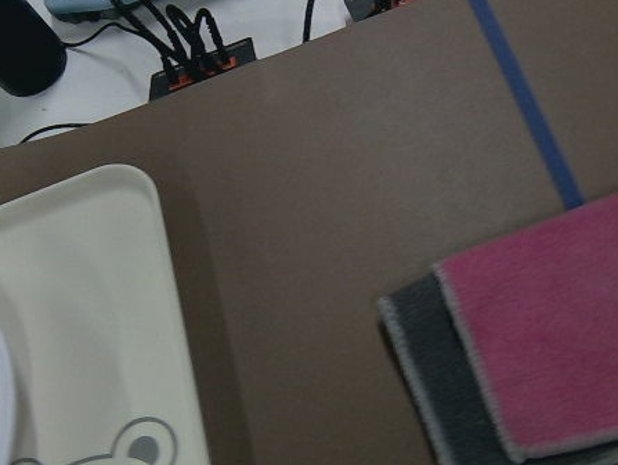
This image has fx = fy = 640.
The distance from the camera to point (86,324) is 357 mm.
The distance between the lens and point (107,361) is 345 mm.
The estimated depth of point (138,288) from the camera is 360 mm.
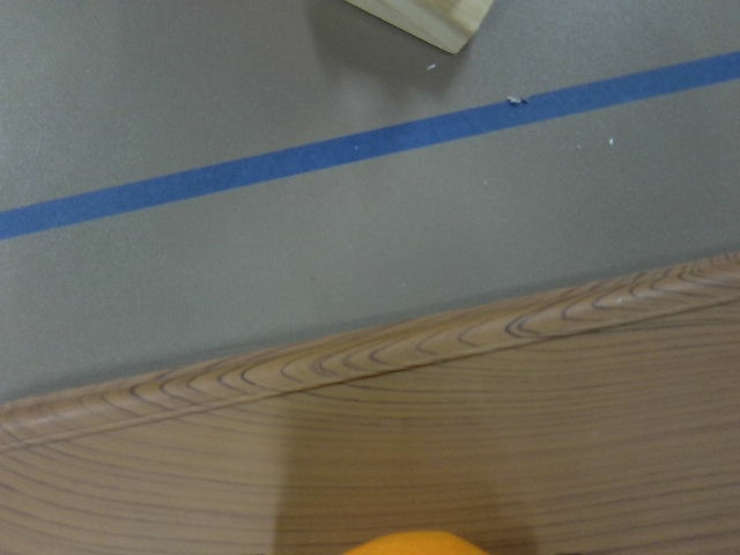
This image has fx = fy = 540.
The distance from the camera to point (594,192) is 181 mm.
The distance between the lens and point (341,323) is 177 mm.
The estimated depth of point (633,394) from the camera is 157 mm.
